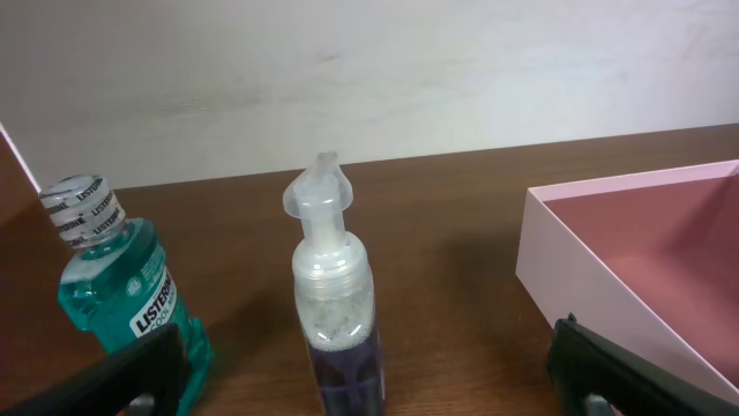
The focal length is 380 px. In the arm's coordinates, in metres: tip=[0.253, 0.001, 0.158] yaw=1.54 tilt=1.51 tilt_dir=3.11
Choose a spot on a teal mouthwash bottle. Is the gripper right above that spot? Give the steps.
Teal mouthwash bottle: at (110, 283)
Going straight down, the gripper lands: below the image
Offset right in the image ≈ -0.149 m
Offset up in the image ≈ 0.092 m
Image right, in the arm's axes = (cos(yaw), sin(yaw)) = (cos(1.54), sin(1.54)) = (0.031, 1.000)
Image up, in the arm's axes = (-sin(yaw), cos(yaw)) = (-1.000, 0.031)
Move = offset right * image right + offset up * image up = -0.149 * (0.031, 1.000) + 0.092 * (-1.000, 0.031) = (-0.097, -0.146) m
New position = tip + move = (0.253, 0.001) + (-0.097, -0.146) = (0.156, -0.145) m
Length of the move = sqrt((-0.097)^2 + (-0.146)^2) = 0.175 m
Lined up (within 0.02 m)? 0.175 >= 0.02, so no
